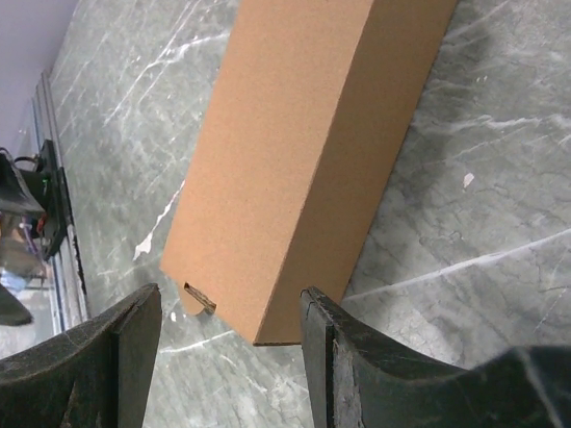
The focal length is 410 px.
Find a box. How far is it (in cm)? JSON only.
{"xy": [319, 83], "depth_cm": 16.7}
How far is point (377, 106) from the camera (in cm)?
17.3
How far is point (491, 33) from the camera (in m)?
0.17
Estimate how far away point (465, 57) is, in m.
0.18
